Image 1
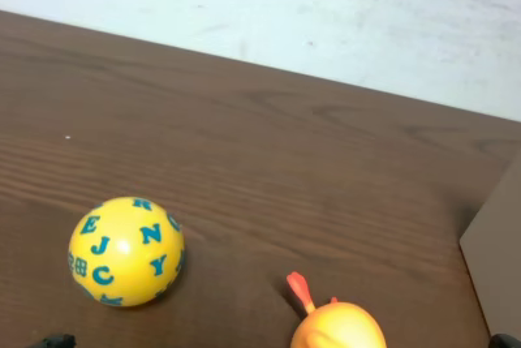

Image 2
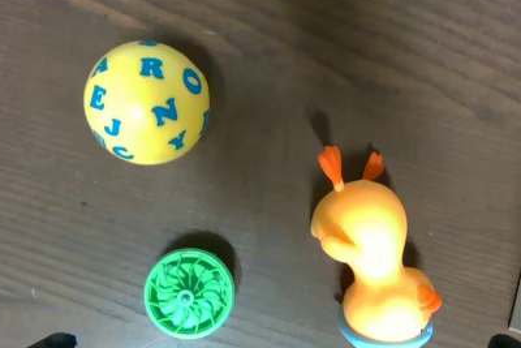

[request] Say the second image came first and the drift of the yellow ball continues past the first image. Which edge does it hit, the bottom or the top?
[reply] the bottom
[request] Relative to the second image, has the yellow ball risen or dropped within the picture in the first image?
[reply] dropped
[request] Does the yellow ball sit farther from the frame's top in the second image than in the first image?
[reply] no
